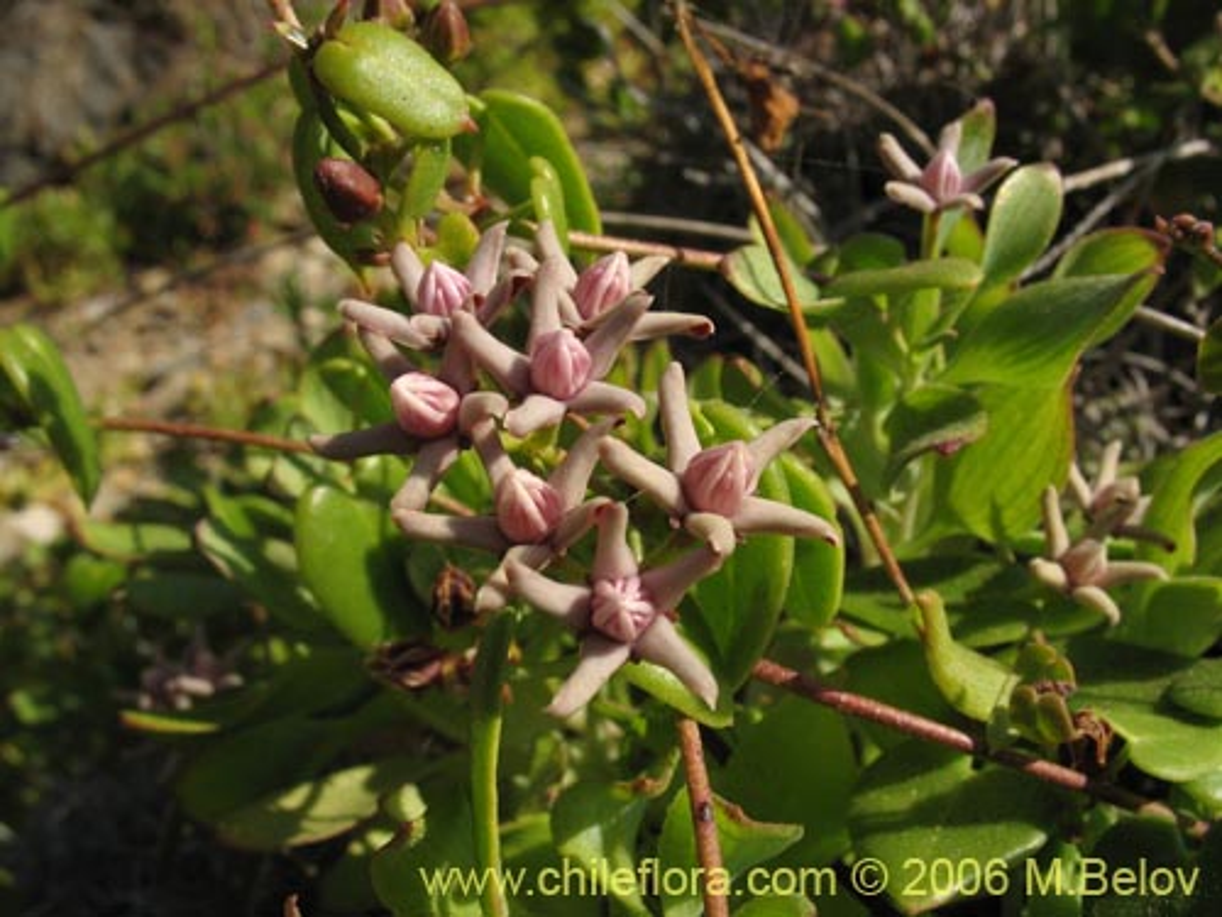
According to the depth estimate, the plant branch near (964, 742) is 0.127 metres from the camera.
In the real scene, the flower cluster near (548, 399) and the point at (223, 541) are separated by 0.049 metres, point to point.
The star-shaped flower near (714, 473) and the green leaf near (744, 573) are 0.016 metres apart.
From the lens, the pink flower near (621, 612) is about 0.108 metres away.
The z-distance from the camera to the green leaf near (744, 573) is 0.123 metres.
